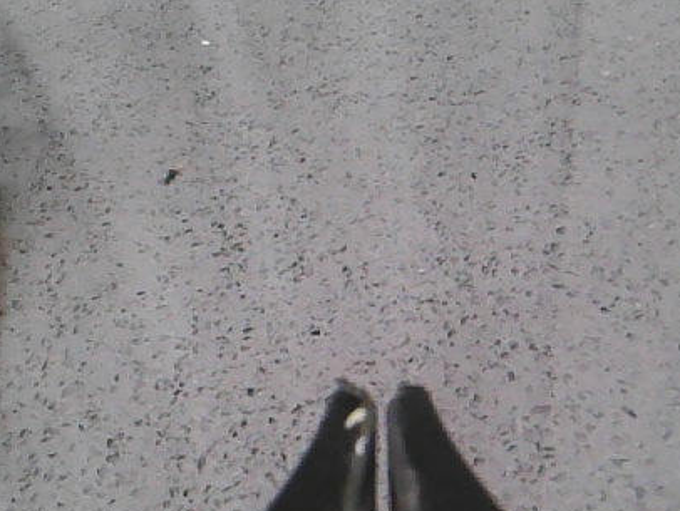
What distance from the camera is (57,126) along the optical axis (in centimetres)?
33.6

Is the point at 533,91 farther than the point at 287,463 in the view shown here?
Yes

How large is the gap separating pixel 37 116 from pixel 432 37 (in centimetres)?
17.0

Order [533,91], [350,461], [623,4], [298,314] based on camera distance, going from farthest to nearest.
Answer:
[623,4], [533,91], [298,314], [350,461]

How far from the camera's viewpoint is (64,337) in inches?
10.00

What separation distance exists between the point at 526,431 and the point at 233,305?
0.096 meters

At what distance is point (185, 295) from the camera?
0.855ft

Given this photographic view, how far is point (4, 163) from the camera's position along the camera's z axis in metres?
0.322

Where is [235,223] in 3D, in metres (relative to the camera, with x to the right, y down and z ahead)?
(-0.036, -0.011, 0.283)

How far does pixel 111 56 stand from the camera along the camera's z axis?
0.373 metres

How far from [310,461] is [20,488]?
15.3 centimetres

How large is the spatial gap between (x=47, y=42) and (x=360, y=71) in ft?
0.499

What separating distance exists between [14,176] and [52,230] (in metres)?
0.040

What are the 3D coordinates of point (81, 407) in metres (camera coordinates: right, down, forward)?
(-0.072, 0.042, 0.234)

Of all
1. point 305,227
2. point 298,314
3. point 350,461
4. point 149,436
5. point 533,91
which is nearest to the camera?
point 350,461

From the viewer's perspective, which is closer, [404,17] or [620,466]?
[620,466]

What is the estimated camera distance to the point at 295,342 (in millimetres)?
242

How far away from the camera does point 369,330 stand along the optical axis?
242mm

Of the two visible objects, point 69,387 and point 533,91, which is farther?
point 533,91

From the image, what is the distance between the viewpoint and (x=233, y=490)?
0.211 meters

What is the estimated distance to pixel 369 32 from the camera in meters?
0.366

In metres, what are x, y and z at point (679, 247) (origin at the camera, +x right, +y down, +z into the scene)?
(0.106, -0.003, 0.253)

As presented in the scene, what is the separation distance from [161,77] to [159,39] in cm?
3.4
